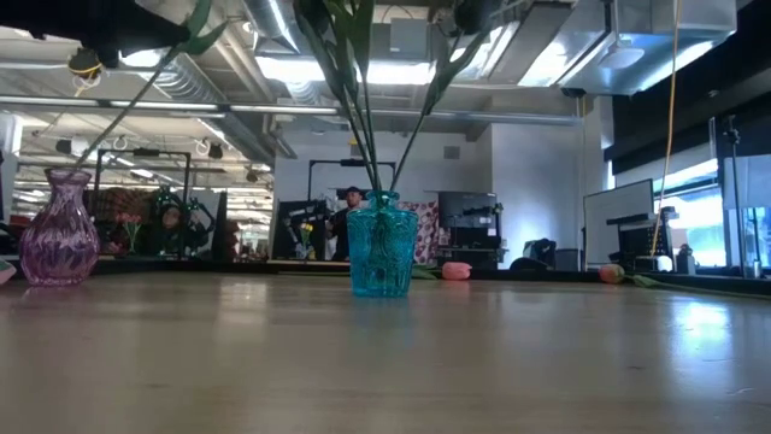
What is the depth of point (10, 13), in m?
0.383
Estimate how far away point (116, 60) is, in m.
0.485
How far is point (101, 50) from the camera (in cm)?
47.5
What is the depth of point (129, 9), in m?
0.426
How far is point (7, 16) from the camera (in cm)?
38.2
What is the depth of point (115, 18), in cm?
40.7
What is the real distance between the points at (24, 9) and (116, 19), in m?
0.076
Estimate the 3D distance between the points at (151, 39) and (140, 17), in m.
0.024
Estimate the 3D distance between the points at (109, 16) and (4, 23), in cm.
9.5
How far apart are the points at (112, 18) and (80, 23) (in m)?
0.032
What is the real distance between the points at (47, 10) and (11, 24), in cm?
4.1
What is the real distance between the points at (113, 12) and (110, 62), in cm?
9.7
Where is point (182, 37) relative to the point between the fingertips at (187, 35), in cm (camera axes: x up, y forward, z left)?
-0.7, -0.8, 0.2
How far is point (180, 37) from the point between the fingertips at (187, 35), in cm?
1.3
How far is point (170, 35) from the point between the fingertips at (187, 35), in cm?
2.2
